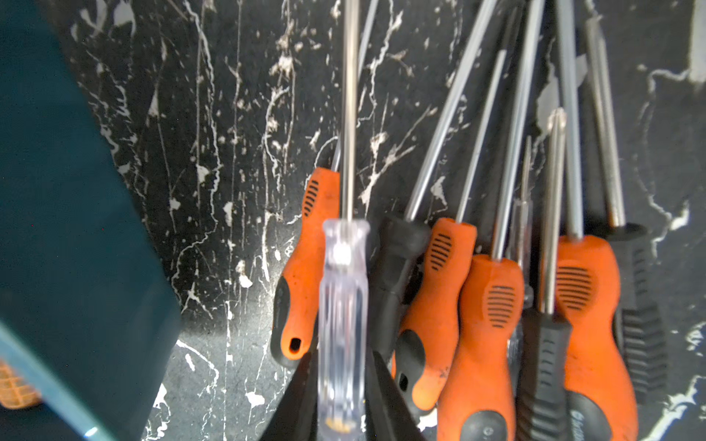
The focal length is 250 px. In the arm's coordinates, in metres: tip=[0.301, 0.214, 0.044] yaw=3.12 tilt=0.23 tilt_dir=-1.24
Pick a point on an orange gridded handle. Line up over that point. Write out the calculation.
Orange gridded handle: at (587, 273)
Spot straight below the gripper: (350, 312)
Error right in the picture ≈ 0.088 m
Error up in the picture ≈ 0.035 m
Picture right, in the arm's axes = (cos(yaw), sin(yaw)) = (cos(3.12), sin(3.12)) = (-1.000, 0.022)
Picture up, in the arm's axes = (-sin(yaw), cos(yaw)) = (-0.022, -1.000)
Move = error right · picture right + error up · picture up = 0.088 · (-1.000, 0.022) + 0.035 · (-0.022, -1.000) = (-0.089, -0.033) m
Goal = tip + move = (0.301, 0.214) + (-0.089, -0.033) = (0.212, 0.181) m
Length of the move = √((-0.089)² + (-0.033)²) = 0.095 m
Lined up before moving (within 0.02 m)? 0.095 ≥ 0.02, so no
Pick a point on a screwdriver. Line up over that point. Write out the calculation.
Screwdriver: at (295, 308)
Spot straight below the gripper: (350, 312)
Error right in the picture ≈ -0.021 m
Error up in the picture ≈ 0.017 m
Picture right, in the arm's axes = (cos(yaw), sin(yaw)) = (cos(3.12), sin(3.12)) = (-1.000, 0.022)
Picture up, in the arm's axes = (-sin(yaw), cos(yaw)) = (-0.022, -1.000)
Move = error right · picture right + error up · picture up = -0.021 · (-1.000, 0.022) + 0.017 · (-0.022, -1.000) = (0.021, -0.017) m
Goal = tip + move = (0.301, 0.214) + (0.021, -0.017) = (0.322, 0.197) m
Length of the move = √(0.021² + (-0.017)²) = 0.027 m
Lined up before moving (within 0.02 m)? 0.027 ≥ 0.02, so no
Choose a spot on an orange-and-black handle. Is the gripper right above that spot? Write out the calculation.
Orange-and-black handle: at (425, 348)
Spot straight below the gripper: (350, 312)
Error right in the picture ≈ 0.032 m
Error up in the picture ≈ 0.003 m
Picture right, in the arm's axes = (cos(yaw), sin(yaw)) = (cos(3.12), sin(3.12)) = (-1.000, 0.022)
Picture up, in the arm's axes = (-sin(yaw), cos(yaw)) = (-0.022, -1.000)
Move = error right · picture right + error up · picture up = 0.032 · (-1.000, 0.022) + 0.003 · (-0.022, -1.000) = (-0.032, -0.002) m
Goal = tip + move = (0.301, 0.214) + (-0.032, -0.002) = (0.269, 0.212) m
Length of the move = √((-0.032)² + (-0.002)²) = 0.032 m
Lined up (within 0.02 m)? 0.032 ≥ 0.02, so no
